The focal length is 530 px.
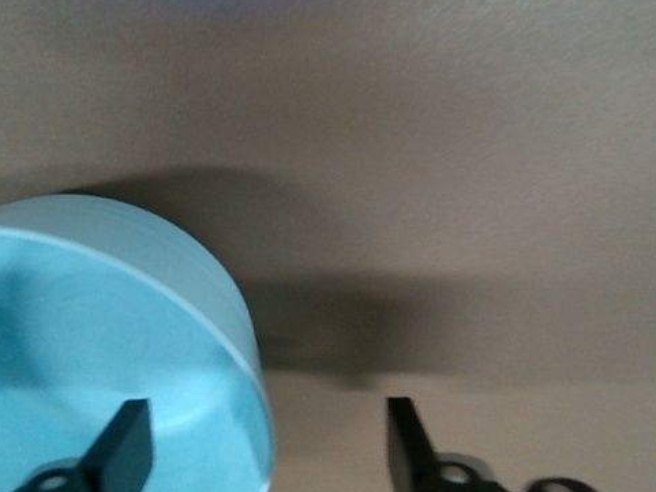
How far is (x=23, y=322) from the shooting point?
0.563 ft

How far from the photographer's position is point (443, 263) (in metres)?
0.160

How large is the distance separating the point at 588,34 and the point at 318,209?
0.267 feet

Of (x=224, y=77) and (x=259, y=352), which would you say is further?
(x=259, y=352)

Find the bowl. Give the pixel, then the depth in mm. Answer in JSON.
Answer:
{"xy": [42, 349], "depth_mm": 177}

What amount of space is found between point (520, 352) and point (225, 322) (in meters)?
0.100

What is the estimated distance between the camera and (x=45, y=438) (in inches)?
7.22

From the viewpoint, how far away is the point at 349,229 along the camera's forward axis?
15.5cm

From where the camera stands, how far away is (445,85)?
0.135 metres

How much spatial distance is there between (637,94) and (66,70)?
14.8cm

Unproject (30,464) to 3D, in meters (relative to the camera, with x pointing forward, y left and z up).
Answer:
(0.178, 0.102, -0.075)

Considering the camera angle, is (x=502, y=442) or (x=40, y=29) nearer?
(x=40, y=29)

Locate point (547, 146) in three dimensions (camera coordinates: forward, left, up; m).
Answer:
(0.143, -0.059, 0.027)

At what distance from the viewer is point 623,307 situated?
0.166 meters

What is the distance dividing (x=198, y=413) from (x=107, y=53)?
12.0 centimetres

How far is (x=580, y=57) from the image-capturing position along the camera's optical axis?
0.432ft

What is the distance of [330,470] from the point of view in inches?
8.01

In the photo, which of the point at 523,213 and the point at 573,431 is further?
the point at 573,431
